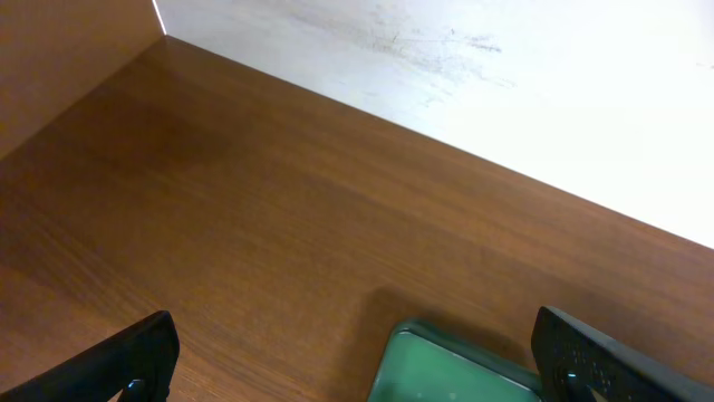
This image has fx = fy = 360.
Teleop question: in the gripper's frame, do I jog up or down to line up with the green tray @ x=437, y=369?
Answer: Down.
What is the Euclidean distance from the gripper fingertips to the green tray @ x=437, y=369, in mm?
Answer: 340 millimetres.
